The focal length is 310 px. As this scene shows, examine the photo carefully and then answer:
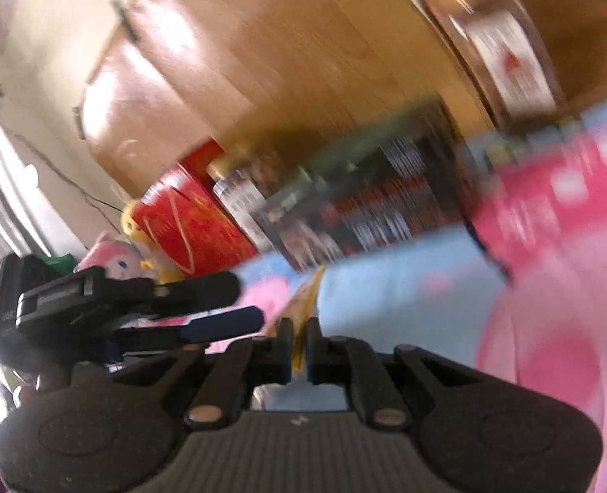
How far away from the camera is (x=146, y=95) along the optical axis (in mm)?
509

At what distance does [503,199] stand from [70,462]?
0.869 ft

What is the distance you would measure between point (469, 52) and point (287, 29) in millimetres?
255

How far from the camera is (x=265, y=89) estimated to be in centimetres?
44.3

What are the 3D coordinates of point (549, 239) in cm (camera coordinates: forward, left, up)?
(14.4, -14.6, 0.5)

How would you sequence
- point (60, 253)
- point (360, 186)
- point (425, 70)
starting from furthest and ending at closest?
1. point (60, 253)
2. point (425, 70)
3. point (360, 186)

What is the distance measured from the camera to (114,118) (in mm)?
567

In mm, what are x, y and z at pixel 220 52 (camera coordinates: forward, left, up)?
(418, 131, 311)

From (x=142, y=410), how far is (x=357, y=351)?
0.061m

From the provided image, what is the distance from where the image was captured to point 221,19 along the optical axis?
378mm

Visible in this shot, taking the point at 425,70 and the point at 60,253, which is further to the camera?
the point at 60,253

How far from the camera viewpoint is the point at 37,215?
2.399 ft

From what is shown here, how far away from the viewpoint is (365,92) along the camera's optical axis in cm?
40.1

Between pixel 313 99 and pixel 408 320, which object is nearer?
pixel 408 320

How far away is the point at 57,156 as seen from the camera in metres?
0.675

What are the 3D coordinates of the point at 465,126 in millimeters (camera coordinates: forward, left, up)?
(362, -221, 163)

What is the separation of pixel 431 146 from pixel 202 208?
14.16 inches

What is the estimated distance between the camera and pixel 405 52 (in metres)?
0.345

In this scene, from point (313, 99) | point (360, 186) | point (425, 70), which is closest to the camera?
point (360, 186)

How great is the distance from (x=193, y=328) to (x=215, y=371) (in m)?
0.136

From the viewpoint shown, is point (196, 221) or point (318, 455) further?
point (196, 221)

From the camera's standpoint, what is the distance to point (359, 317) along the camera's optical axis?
214 mm

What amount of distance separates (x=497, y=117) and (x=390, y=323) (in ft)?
0.862
